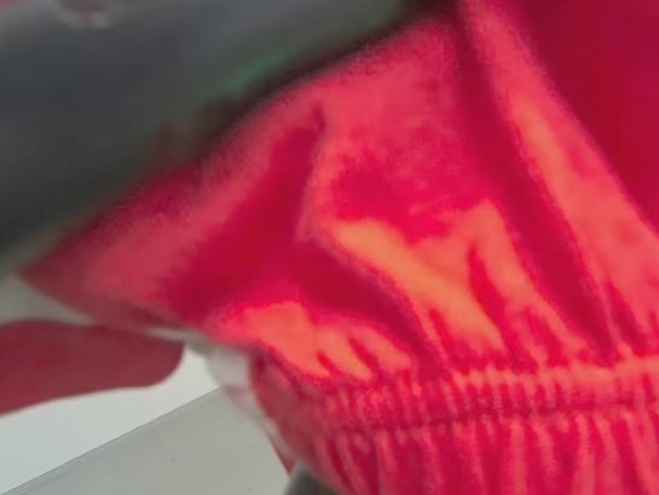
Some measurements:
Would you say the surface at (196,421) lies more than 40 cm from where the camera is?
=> yes
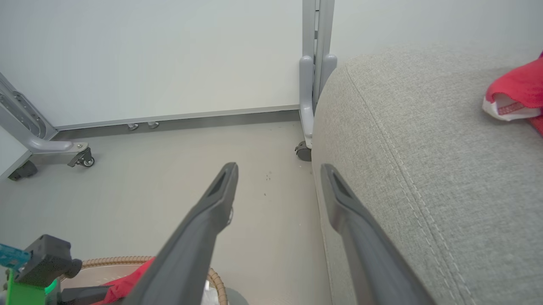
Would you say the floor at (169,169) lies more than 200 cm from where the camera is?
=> no
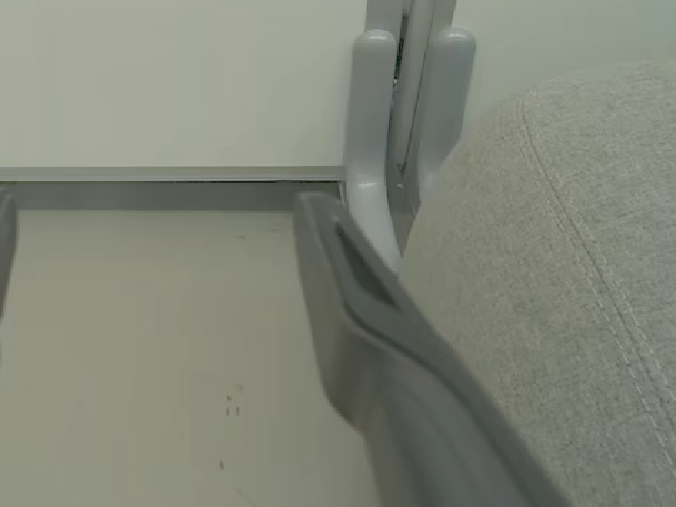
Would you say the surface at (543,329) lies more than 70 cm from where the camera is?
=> no
